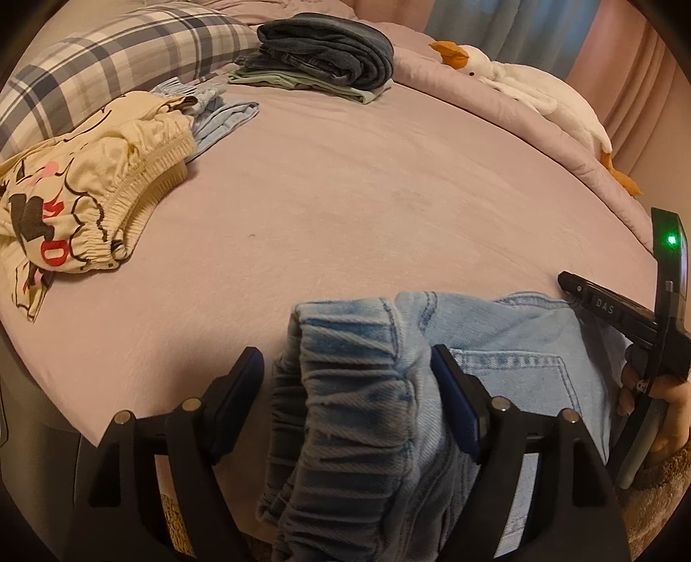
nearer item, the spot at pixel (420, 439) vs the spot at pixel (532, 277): the spot at pixel (420, 439)
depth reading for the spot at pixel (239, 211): 15.8 centimetres
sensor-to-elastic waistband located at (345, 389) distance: 7.7 centimetres
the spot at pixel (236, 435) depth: 7.4 centimetres
